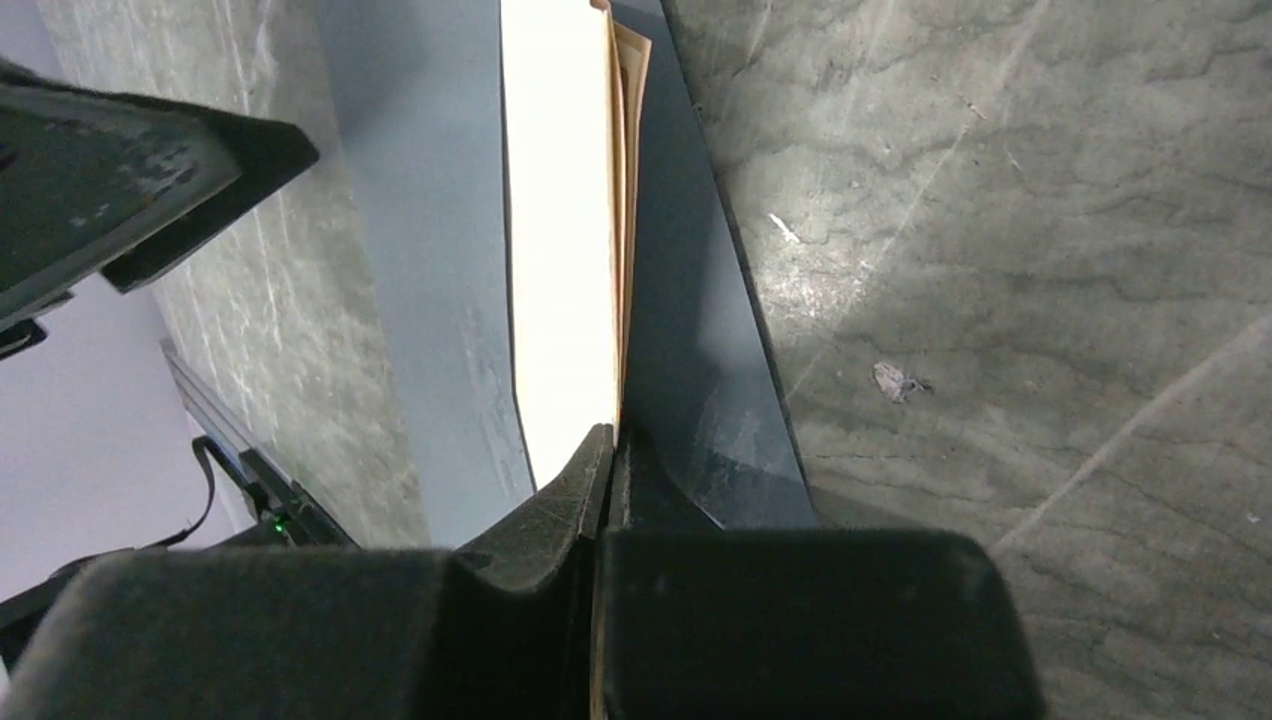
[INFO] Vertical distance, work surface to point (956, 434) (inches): 0
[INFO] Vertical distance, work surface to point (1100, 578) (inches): 0
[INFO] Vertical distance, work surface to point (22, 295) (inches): 3
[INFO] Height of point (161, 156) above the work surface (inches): 2
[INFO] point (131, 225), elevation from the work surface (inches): 3
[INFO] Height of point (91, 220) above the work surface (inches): 3
